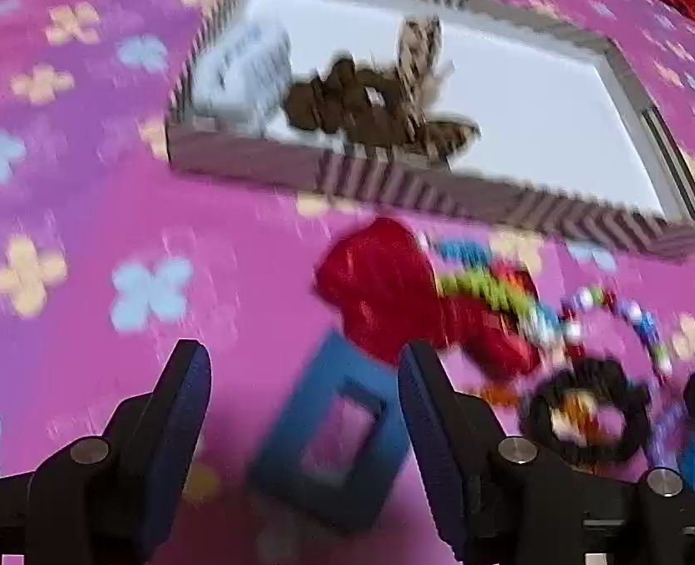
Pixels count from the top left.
* **the brown scrunchie near <330, 99> depth from viewpoint:** 276 millimeters.
* **closer to camera (the blue rectangular hair clip near <330, 445> vs the striped shallow box near <393, 178>):** The blue rectangular hair clip.
* **measured depth of the black scrunchie near <585, 407>:** 219 millimeters.
* **the red bow near <377, 287> vs the surface at <395, 440> farther:** The red bow near <377, 287>.
* **the surface at <37, 137> compared to the surface at <271, 418>, nearer:** The surface at <271, 418>.
* **distance between the black scrunchie near <585, 407> and the striped shallow box near <393, 178>:** 144 millimeters.
* **the surface at <327, 202> distance to camera:** 262 millimeters.
* **viewer distance to the surface at <296, 358>:** 214 millimeters.
